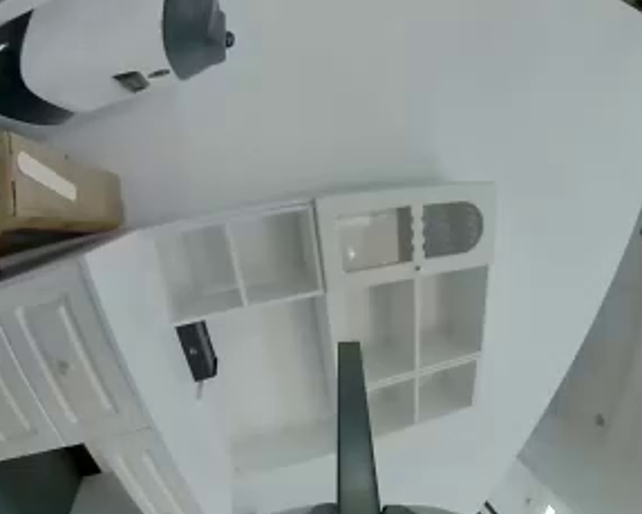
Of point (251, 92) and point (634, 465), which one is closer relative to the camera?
point (251, 92)

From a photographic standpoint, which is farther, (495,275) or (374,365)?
(495,275)

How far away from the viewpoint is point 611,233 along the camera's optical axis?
1.57 m

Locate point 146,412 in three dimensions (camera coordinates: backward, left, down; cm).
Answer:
(-64.5, 38.7, 31.5)

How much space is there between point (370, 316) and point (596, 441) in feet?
17.78

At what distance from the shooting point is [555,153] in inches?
54.59

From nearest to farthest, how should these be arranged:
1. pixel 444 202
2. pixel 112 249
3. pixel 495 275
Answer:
1. pixel 112 249
2. pixel 444 202
3. pixel 495 275

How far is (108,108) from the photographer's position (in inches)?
40.61

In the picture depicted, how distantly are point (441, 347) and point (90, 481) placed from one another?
1.64 metres

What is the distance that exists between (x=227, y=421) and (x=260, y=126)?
3.752ft

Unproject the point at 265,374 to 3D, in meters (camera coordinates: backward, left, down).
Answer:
(-1.301, 0.234, 0.464)

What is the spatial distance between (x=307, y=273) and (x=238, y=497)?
114.4 centimetres

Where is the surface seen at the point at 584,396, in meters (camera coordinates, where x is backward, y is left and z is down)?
(-4.005, -4.142, 2.020)

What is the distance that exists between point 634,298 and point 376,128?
4298 millimetres

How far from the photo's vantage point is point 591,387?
3851 mm

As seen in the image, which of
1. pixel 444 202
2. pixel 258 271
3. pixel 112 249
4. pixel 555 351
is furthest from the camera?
pixel 555 351

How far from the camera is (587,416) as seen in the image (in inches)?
158.52

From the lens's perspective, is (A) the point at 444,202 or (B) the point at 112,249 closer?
(B) the point at 112,249

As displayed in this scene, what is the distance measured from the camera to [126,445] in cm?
64.7

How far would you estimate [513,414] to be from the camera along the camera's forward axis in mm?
1675

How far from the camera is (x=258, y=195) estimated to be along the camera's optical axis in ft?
3.88

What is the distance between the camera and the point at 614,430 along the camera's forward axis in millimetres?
3548

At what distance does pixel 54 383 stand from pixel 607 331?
17.506ft
